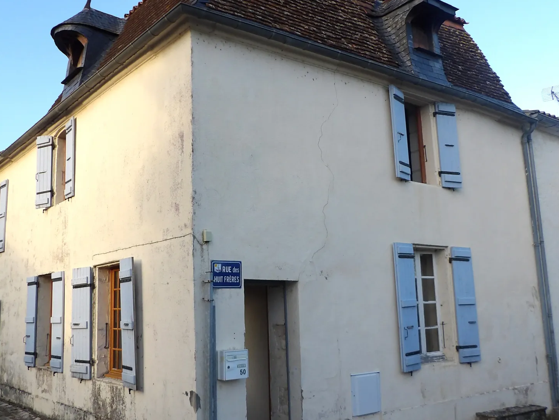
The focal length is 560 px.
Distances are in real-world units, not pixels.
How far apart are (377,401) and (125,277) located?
135 inches

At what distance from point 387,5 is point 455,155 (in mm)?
2699

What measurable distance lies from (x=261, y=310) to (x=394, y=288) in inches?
71.6

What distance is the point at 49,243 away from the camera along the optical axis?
9.25 meters

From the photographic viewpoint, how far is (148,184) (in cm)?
667

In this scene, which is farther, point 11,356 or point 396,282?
point 11,356

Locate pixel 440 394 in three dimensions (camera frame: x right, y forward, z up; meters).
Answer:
(2.18, 7.70, -2.49)

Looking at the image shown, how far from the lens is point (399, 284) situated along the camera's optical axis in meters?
7.45

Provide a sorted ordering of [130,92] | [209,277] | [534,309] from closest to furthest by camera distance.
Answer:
[209,277] < [130,92] < [534,309]

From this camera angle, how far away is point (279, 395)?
6523 mm

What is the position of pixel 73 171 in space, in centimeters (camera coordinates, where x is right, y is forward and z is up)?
(-319, 854, 60)

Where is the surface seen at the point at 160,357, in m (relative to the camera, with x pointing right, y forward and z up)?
(-1.32, 6.17, -1.63)

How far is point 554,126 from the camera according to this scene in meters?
10.5

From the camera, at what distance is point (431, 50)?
9072 millimetres

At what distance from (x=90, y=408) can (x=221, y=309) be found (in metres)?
3.16

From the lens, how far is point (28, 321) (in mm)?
9440

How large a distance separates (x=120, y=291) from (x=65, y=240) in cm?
213

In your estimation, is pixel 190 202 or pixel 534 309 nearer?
pixel 190 202

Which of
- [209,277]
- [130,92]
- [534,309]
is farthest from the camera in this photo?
[534,309]

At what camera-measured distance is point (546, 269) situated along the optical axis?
31.9ft

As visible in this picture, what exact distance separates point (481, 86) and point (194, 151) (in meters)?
6.05

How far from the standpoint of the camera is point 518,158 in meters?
9.98
